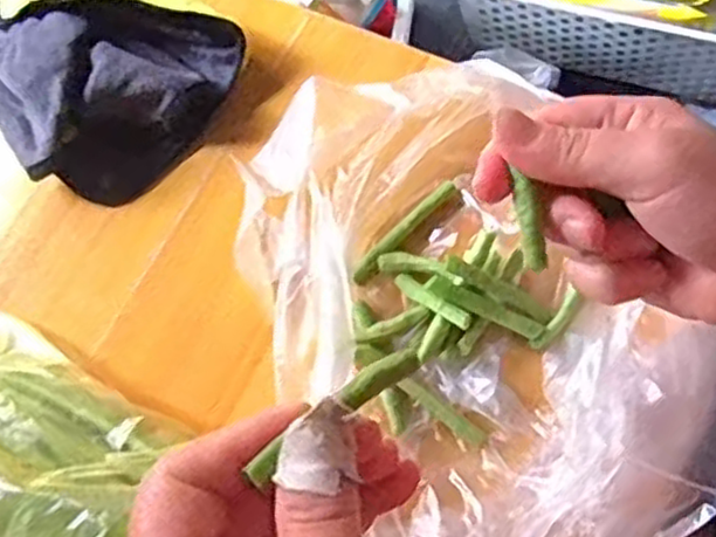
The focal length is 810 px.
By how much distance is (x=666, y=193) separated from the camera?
0.267 meters

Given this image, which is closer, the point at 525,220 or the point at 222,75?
the point at 525,220

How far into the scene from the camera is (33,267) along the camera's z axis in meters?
0.492

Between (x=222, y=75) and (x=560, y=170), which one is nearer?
(x=560, y=170)

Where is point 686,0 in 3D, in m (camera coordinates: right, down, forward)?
(0.229, -0.188, 0.528)

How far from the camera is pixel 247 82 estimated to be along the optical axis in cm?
50.4

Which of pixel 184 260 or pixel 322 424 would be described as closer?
pixel 322 424

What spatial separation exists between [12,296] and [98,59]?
137 millimetres

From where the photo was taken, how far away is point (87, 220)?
0.494 meters

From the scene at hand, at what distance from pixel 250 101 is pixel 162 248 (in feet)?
0.330

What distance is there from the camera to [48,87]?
0.473 m

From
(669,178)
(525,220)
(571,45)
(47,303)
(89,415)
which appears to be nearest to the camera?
(669,178)

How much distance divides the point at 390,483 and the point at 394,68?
0.282m

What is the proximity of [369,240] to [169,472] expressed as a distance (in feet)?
0.726

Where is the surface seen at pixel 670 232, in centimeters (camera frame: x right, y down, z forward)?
(11.1, -1.3, 27.6)

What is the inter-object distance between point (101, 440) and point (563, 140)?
266 millimetres

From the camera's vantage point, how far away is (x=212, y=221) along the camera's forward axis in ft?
1.557

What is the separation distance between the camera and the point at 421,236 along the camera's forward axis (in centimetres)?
44.3

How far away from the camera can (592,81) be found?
671mm

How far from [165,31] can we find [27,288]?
6.46 inches

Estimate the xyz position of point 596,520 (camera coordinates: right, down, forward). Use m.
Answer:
(0.104, 0.109, 0.354)

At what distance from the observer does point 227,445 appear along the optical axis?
10.10 inches

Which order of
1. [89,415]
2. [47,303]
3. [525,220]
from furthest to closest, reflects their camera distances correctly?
[47,303] > [89,415] > [525,220]
